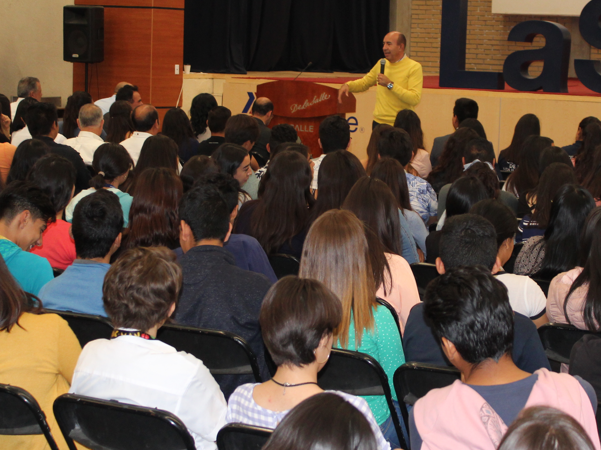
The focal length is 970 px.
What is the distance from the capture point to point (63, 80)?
1237 cm

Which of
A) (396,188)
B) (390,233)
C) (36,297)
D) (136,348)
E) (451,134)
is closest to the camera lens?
(136,348)

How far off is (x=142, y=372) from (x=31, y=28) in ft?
35.1

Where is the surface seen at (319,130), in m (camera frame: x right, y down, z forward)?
(0.13, -0.61, 6.20)

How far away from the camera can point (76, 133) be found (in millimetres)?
7121

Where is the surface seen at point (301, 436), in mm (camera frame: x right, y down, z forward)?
(3, 350, 1607)

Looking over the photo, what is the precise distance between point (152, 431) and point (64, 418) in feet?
0.82

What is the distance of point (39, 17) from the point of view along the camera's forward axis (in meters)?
12.3

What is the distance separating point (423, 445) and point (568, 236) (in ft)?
5.93

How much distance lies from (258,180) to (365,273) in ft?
8.31

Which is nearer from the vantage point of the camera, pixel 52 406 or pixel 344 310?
pixel 52 406

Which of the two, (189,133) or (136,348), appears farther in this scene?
(189,133)

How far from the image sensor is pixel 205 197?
347 centimetres

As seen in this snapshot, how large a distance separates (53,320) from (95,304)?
58 centimetres

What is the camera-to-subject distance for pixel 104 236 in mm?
3407

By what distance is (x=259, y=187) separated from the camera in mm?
4528

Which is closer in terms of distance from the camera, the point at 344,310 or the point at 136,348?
the point at 136,348

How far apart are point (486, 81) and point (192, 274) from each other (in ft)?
24.4

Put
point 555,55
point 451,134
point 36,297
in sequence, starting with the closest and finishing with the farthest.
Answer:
point 36,297, point 451,134, point 555,55

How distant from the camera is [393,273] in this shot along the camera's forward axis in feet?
11.5

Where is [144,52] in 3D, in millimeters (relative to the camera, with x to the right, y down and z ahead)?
(-1862, -2064, 11721)

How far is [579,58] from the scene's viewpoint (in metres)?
12.6

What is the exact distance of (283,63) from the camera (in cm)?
1496
